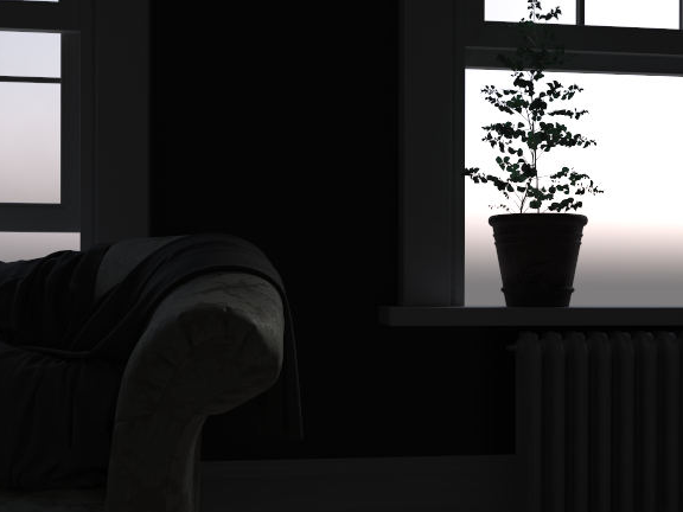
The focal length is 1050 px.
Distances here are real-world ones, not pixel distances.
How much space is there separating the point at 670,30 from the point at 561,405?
1558mm

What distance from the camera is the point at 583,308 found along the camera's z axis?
383 centimetres

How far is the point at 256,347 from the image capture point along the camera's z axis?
231 centimetres

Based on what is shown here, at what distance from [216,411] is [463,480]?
194 cm

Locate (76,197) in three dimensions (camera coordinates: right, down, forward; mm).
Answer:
(-960, -211, 3894)

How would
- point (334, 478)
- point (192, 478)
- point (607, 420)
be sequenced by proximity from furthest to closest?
point (334, 478), point (607, 420), point (192, 478)

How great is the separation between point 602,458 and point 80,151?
2.20m

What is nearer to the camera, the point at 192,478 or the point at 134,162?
the point at 192,478

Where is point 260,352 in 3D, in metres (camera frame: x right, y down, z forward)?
(-0.18, 0.21, 2.31)

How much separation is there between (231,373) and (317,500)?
1801 mm

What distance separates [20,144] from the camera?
391cm

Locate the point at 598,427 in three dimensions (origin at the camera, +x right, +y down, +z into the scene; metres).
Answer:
(0.93, 0.62, 3.76)

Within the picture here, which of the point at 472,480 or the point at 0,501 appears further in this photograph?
the point at 472,480

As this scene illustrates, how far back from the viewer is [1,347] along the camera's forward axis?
9.90ft

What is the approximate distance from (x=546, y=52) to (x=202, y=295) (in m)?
1.86

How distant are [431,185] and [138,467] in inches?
77.2

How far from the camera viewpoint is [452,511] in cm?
402

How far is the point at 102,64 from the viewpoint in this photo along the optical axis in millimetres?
3837

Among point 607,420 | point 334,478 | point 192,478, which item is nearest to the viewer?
point 192,478

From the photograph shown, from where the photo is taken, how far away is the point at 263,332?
2.33 meters

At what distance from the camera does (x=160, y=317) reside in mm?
2436

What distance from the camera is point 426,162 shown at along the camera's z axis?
155 inches

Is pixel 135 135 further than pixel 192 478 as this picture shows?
Yes
